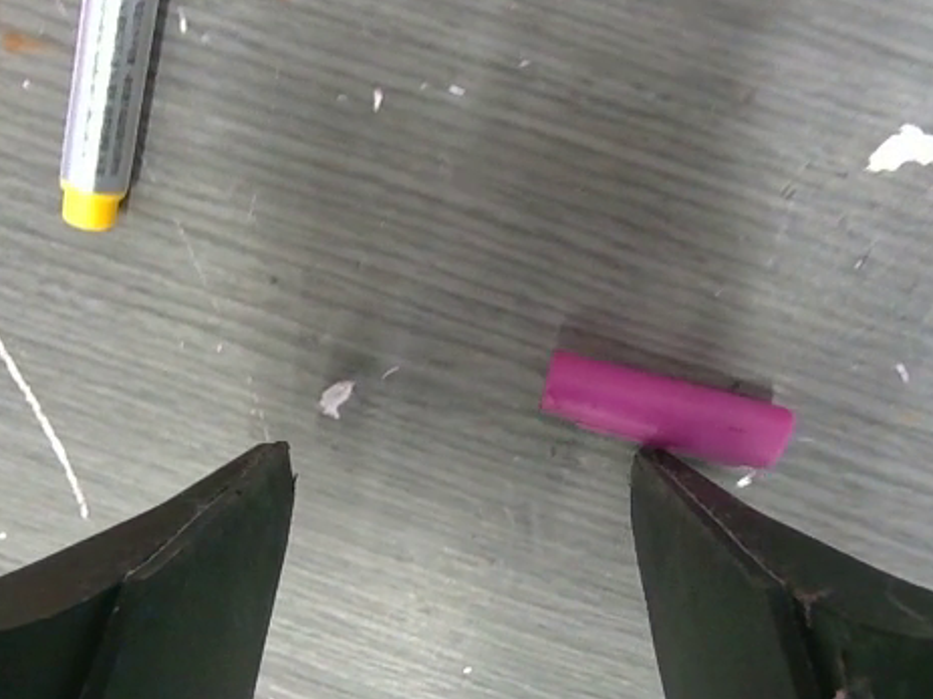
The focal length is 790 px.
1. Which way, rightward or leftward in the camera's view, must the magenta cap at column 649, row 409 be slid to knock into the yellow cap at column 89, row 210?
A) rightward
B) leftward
B) leftward
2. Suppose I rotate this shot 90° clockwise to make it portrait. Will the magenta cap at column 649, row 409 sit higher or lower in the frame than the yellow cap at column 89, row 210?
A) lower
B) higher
A) lower
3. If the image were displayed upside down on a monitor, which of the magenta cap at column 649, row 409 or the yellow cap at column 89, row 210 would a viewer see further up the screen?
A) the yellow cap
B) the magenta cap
B) the magenta cap
